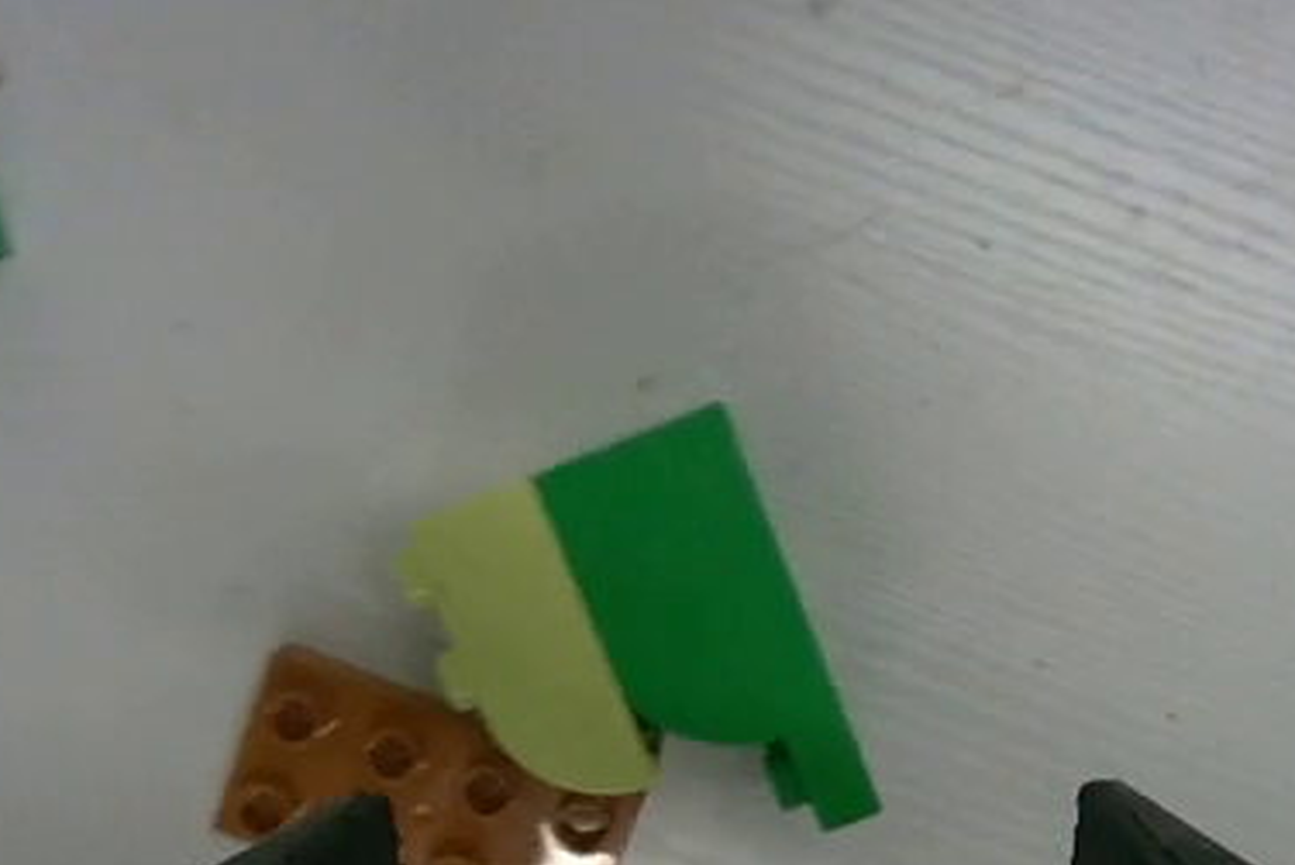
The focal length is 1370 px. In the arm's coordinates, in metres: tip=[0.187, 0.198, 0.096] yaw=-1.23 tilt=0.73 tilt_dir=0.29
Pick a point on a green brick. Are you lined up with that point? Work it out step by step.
Green brick: at (711, 615)
Spot straight below the gripper: (732, 728)
Offset right in the image ≈ -0.003 m
Offset up in the image ≈ 0.016 m
Image right, in the arm's axes = (cos(yaw), sin(yaw)) = (cos(-1.23), sin(-1.23)) = (0.334, -0.942)
Image up, in the arm's axes = (-sin(yaw), cos(yaw)) = (0.942, 0.334)
Move = offset right · image right + offset up · image up = -0.003 · (0.334, -0.942) + 0.016 · (0.942, 0.334) = (0.014, 0.008) m
New position = tip + move = (0.187, 0.198) + (0.014, 0.008) = (0.201, 0.206) m
Length of the move = √(0.014² + 0.008²) = 0.016 m
Lined up (within 0.02 m)? 0.016 < 0.02, so yes
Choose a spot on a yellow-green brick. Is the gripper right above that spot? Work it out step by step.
Yellow-green brick: at (518, 649)
Spot straight below the gripper: (732, 728)
Offset right in the image ≈ -0.030 m
Offset up in the image ≈ 0.012 m
Image right, in the arm's axes = (cos(yaw), sin(yaw)) = (cos(-1.23), sin(-1.23)) = (0.334, -0.942)
Image up, in the arm's axes = (-sin(yaw), cos(yaw)) = (0.942, 0.334)
Move = offset right · image right + offset up · image up = -0.030 · (0.334, -0.942) + 0.012 · (0.942, 0.334) = (0.001, 0.032) m
New position = tip + move = (0.187, 0.198) + (0.001, 0.032) = (0.188, 0.230) m
Length of the move = √(0.001² + 0.032²) = 0.032 m
Lined up (within 0.02 m)? 0.032 ≥ 0.02, so no
